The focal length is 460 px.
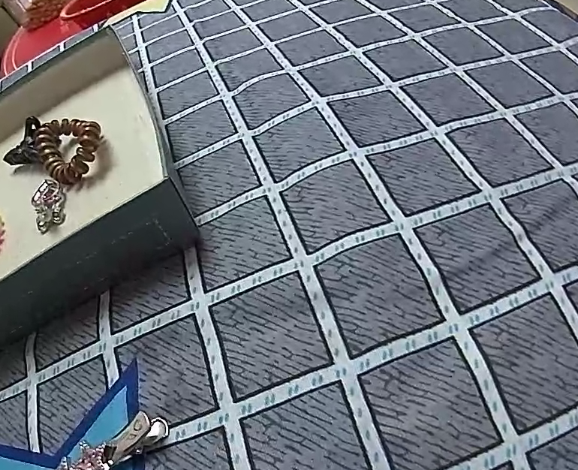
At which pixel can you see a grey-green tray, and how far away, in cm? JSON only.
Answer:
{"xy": [178, 218], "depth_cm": 17.1}

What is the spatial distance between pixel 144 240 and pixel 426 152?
0.120 m

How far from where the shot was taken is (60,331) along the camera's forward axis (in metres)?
0.171

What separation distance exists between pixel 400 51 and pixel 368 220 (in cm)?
13.1

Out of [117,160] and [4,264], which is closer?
[4,264]

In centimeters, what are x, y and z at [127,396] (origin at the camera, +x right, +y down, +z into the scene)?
(-5.6, 5.5, 14.6)

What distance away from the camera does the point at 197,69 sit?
0.281 metres

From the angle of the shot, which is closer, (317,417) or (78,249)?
(317,417)

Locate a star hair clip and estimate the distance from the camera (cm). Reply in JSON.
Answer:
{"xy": [101, 459], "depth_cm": 12.5}

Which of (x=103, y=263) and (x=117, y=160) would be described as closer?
(x=103, y=263)

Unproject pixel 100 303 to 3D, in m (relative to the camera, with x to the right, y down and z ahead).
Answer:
(-0.076, 0.026, 0.175)

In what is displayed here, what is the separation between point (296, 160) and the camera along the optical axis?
20.0 centimetres

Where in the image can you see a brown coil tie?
(72, 143)

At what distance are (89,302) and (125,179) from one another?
0.070 m

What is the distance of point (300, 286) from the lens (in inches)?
6.25

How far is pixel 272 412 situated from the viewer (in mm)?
133

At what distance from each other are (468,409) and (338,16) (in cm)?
25.9

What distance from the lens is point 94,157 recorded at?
0.222 meters

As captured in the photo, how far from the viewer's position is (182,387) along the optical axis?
14.5 centimetres

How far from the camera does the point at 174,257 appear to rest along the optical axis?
0.183 metres
